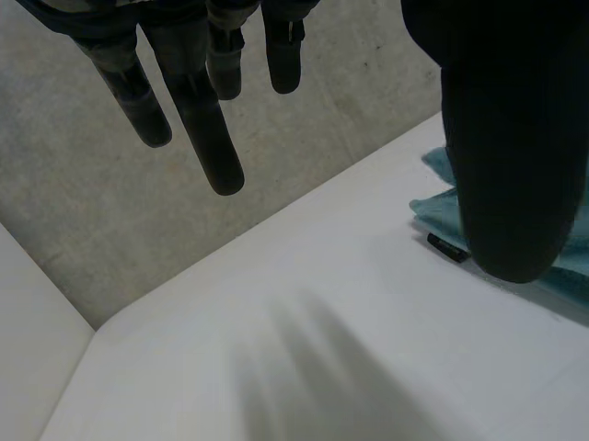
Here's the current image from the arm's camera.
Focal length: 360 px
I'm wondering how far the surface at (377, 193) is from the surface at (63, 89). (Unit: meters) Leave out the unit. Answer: 0.505
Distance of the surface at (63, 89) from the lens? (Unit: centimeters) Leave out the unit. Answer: 55.1
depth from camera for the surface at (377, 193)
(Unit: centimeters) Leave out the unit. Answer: 53.3
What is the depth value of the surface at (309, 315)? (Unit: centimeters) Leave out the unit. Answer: 34.9
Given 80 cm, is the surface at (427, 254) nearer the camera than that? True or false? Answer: true
